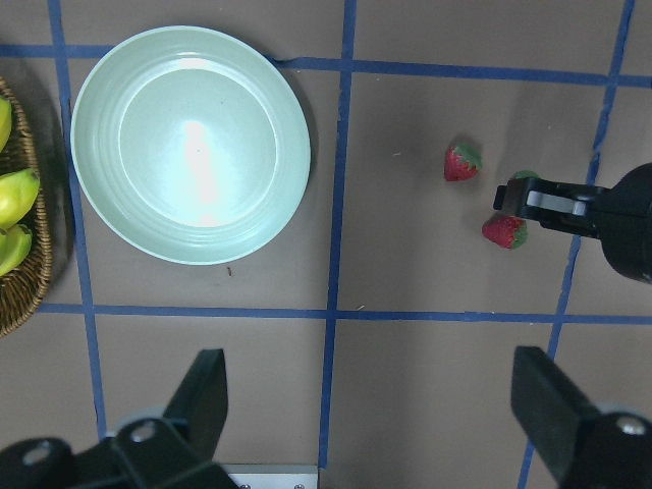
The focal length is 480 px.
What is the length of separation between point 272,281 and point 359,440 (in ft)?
0.697

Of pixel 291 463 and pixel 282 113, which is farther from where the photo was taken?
pixel 291 463

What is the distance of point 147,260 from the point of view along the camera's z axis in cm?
45.0

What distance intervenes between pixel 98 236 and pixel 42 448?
15.16 inches

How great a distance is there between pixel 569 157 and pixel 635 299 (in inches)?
6.82

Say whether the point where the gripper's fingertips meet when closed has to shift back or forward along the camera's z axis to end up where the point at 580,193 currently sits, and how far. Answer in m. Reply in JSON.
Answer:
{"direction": "forward", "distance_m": 0.156}

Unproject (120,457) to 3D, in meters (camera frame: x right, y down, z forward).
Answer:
(-0.041, 0.041, 0.091)

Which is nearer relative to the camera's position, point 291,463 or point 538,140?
point 538,140

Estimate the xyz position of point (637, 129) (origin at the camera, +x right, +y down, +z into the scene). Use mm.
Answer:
(279, -104, 437)

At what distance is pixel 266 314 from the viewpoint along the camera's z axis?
0.474m

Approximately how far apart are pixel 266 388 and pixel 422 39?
37.0 cm

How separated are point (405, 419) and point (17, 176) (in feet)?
1.424

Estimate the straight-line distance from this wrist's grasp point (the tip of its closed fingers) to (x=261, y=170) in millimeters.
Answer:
293

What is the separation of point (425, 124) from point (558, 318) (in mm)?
248

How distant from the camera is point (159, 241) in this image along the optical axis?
0.426 meters

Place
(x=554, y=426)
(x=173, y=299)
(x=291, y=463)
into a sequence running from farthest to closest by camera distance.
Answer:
1. (x=291, y=463)
2. (x=173, y=299)
3. (x=554, y=426)

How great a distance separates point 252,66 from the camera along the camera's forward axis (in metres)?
0.386

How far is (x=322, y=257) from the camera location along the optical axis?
18.04 inches

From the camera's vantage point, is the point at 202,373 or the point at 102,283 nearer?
the point at 202,373

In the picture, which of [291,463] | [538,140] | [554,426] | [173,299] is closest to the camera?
[554,426]

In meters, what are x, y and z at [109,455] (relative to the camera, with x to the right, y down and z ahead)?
(-0.045, 0.043, 0.095)

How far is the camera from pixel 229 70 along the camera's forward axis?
1.290 ft

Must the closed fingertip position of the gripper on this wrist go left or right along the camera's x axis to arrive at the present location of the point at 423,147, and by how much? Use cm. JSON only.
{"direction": "right", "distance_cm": 6.9}

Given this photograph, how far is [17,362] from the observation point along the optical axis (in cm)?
47.7

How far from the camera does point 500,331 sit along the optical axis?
1.623ft

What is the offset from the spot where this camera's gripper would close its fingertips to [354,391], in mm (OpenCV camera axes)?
(10, 120, 349)

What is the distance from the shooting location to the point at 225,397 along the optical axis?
0.473ft
